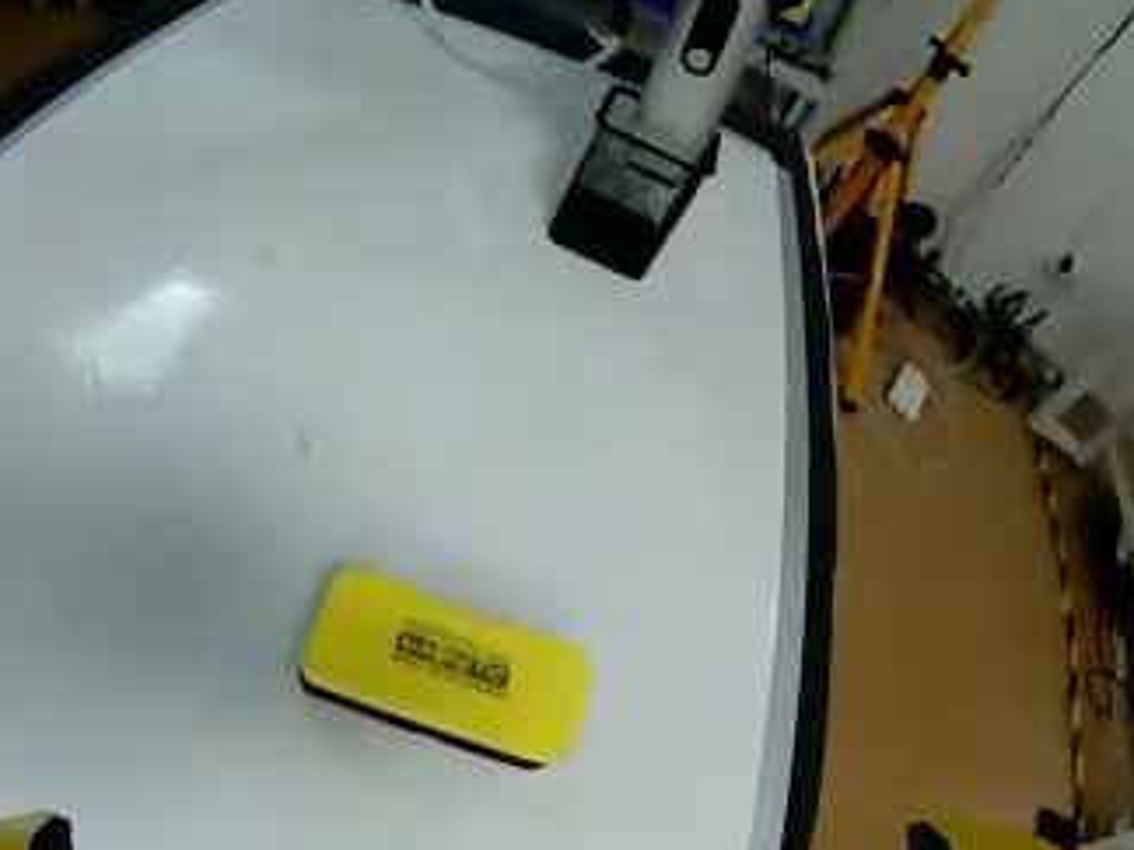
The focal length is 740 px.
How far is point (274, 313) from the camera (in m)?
0.375
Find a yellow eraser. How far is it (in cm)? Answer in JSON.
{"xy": [491, 687], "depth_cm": 28.1}
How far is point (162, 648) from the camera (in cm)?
27.4
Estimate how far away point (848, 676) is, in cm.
134.0
